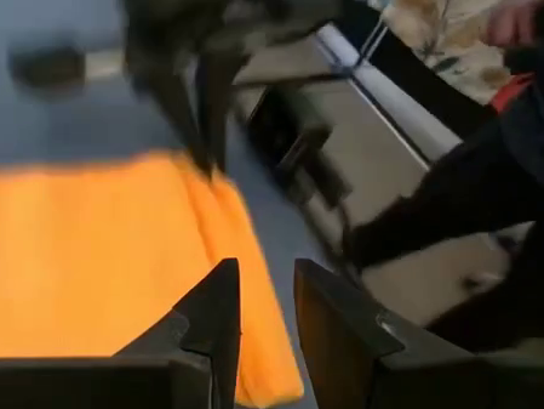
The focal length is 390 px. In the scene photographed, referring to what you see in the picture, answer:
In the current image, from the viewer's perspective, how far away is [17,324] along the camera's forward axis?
0.163 m

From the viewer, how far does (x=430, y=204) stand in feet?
2.766

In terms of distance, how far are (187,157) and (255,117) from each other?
0.057 m

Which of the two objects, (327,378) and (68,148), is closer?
(327,378)

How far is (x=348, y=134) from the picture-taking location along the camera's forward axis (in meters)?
1.688

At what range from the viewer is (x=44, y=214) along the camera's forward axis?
197 mm

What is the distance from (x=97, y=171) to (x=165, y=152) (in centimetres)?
4.8

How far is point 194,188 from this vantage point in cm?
24.9

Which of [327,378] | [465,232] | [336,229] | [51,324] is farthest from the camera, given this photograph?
[465,232]

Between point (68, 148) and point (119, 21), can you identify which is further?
point (119, 21)

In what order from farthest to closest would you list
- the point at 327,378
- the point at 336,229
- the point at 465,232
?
the point at 465,232 > the point at 336,229 > the point at 327,378

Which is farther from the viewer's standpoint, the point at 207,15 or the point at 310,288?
the point at 207,15

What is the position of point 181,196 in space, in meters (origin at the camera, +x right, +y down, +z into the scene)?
(-0.057, -0.005, 0.242)

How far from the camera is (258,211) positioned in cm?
25.8

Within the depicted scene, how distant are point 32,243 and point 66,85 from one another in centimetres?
9.0

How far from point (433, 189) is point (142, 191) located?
724mm

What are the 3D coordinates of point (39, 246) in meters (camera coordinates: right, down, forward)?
(-0.118, 0.022, 0.187)

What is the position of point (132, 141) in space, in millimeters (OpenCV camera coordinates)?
(-92, -42, 251)

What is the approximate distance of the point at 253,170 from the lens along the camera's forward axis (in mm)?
278

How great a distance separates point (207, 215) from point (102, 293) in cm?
7.8

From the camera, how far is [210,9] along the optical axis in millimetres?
218

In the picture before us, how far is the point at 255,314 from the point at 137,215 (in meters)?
0.088

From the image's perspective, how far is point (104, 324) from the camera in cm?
18.0
